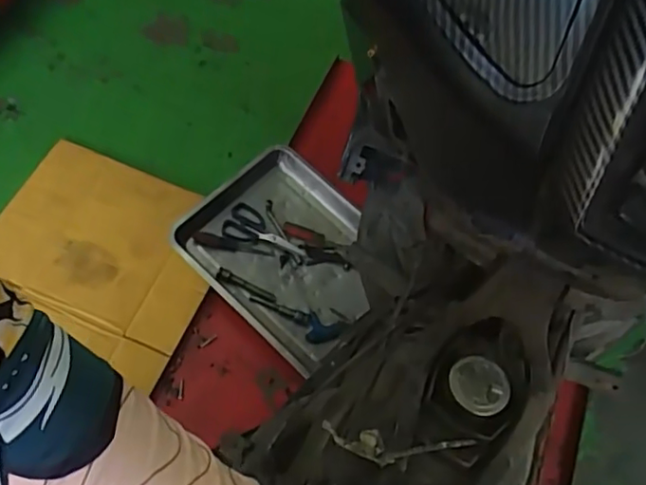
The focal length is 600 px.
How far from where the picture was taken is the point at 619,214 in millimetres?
357

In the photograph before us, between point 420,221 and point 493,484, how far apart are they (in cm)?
33.0

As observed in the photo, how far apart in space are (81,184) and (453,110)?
1.23 metres

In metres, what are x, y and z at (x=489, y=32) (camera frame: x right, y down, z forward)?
(0.089, -0.113, 0.335)

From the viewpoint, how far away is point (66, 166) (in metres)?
1.50

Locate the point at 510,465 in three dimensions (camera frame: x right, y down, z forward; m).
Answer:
(0.169, 0.203, 0.571)

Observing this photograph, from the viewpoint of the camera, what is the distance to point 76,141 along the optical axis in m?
1.57

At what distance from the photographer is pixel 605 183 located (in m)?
0.34

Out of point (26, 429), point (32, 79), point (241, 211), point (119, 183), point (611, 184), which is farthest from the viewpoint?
point (32, 79)

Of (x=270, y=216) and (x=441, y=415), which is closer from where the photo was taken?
(x=441, y=415)

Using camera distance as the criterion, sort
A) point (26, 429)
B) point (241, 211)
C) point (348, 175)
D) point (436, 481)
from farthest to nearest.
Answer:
point (241, 211), point (348, 175), point (436, 481), point (26, 429)

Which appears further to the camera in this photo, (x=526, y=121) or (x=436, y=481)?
(x=436, y=481)

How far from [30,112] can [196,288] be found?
0.76 m

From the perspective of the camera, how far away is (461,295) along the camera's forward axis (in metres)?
0.67

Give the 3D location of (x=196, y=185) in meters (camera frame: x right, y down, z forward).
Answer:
(-0.323, -0.145, 1.506)

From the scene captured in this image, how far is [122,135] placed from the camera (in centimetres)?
158.9

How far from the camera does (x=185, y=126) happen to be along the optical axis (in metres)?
1.59

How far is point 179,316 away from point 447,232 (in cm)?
83.3

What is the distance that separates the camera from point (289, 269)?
1.24m

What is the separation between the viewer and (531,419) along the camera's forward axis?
58.2cm

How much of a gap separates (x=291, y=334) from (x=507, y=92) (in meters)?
0.88

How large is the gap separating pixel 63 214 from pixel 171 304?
1.268 feet

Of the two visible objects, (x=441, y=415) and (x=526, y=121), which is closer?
(x=526, y=121)
